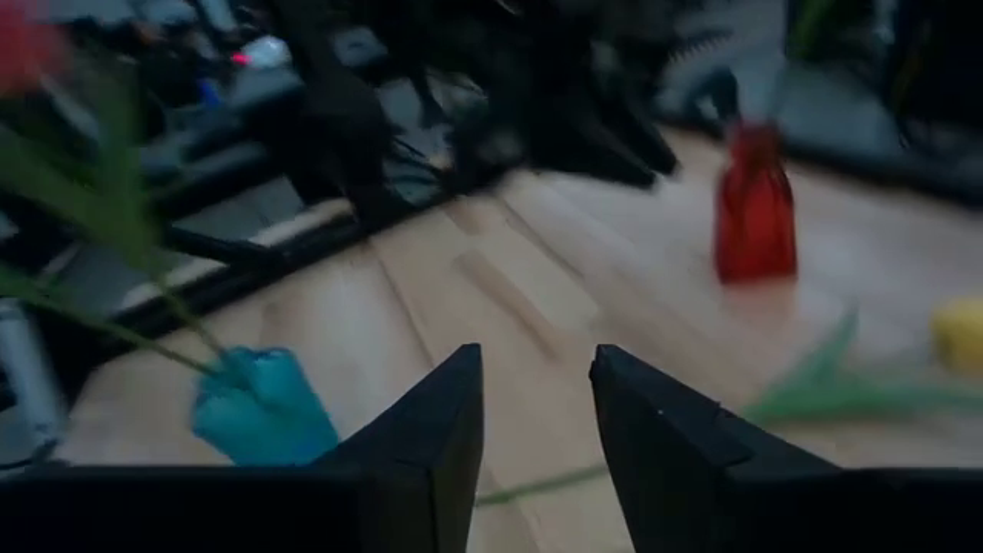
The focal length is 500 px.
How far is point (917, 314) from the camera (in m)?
0.303
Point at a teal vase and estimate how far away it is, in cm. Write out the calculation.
Pixel: (261, 420)
Edge pixels: (194, 406), (321, 406)
Apparent size = 321 - 194 = 127 px
True size ≈ 7.5 cm
Distance = focal length · true size / apparent size = 500 · 7.5 / 127 = 29.5 cm
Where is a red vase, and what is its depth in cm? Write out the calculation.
Pixel: (756, 255)
Edge pixels: (755, 126), (755, 280)
Apparent size = 280 - 126 = 154 px
True size ≈ 10.8 cm
Distance = focal length · true size / apparent size = 500 · 10.8 / 154 = 35.1 cm
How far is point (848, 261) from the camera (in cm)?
35.4
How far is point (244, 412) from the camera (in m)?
0.294
